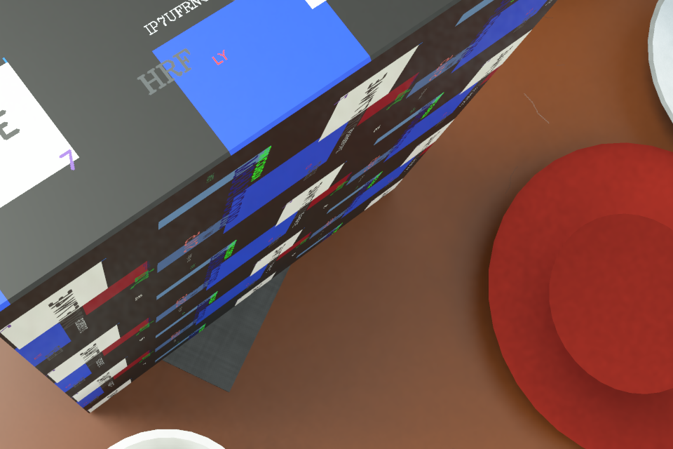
Depth order question: does point (97, 440) come after point (495, 97) going away from the camera? (yes/no) Answer: no
Straight-line distance, point (97, 440) to point (495, 97)? Tell me briefly. Answer: About 279 mm, straight-line.
How far is point (393, 78) from point (527, 318)? Tell me briefly. Answer: Close to 282 mm.
How far back from the lens is point (527, 318)? Tell me briefly. Answer: Around 478 mm.
Report the depth value at point (393, 78). Tell me briefly. Answer: 223 mm from the camera.
Guess how far point (615, 75) is from the lens. Answer in a sentence. Answer: I'd estimate 538 mm.
distance camera point (400, 160)
Tell me briefly. Answer: Approximately 391 mm.
